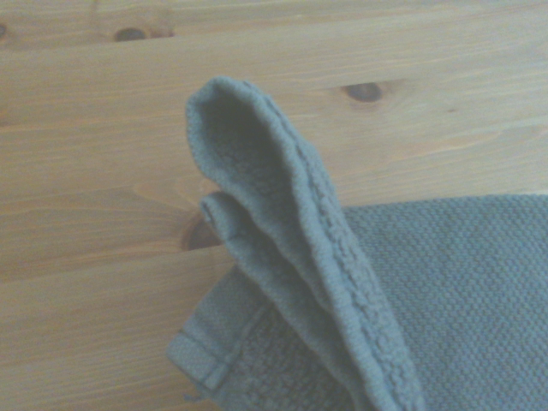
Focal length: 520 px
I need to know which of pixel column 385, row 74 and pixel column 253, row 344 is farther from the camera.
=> pixel column 385, row 74
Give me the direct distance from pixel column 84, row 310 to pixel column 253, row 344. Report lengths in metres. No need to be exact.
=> 0.11 metres
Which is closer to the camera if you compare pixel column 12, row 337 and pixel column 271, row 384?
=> pixel column 271, row 384
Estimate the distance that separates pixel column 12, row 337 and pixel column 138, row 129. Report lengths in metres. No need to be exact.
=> 0.14 metres
